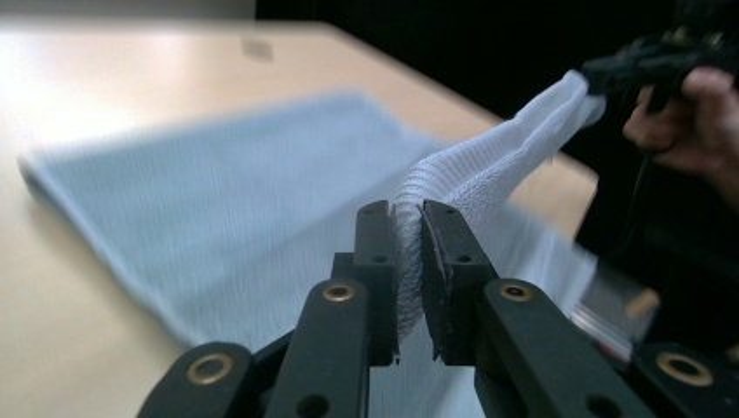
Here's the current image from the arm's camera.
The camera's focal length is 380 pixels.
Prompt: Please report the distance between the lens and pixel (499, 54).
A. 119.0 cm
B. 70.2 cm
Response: A

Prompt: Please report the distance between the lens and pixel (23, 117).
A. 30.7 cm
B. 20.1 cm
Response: A

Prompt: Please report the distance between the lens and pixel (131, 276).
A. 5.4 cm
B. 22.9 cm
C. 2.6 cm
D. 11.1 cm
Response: B

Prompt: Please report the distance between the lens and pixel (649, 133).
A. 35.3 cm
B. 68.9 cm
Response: A

